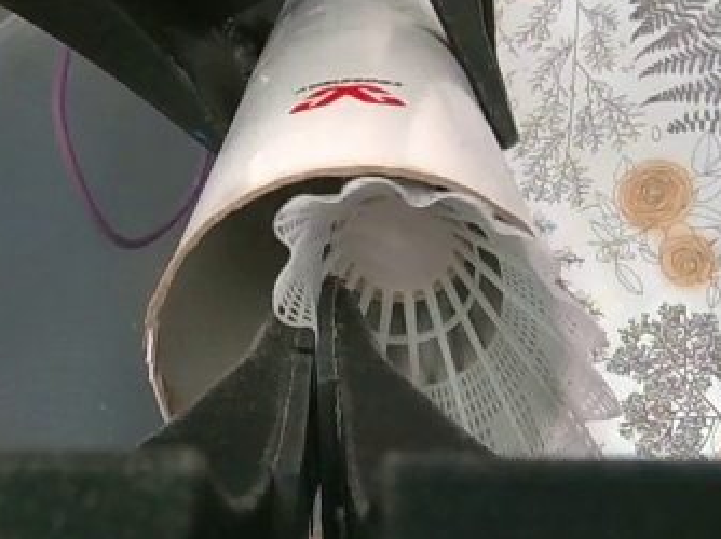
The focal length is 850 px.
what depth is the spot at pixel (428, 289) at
Maybe 19.1 cm.
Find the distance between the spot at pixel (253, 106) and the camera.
Maybe 18.9 cm.
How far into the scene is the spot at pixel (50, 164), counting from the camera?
Roughly 75.1 cm from the viewpoint.
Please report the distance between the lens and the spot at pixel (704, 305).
Estimated at 43.1 cm.
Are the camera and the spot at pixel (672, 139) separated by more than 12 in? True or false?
true
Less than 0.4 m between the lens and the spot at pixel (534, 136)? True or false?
false
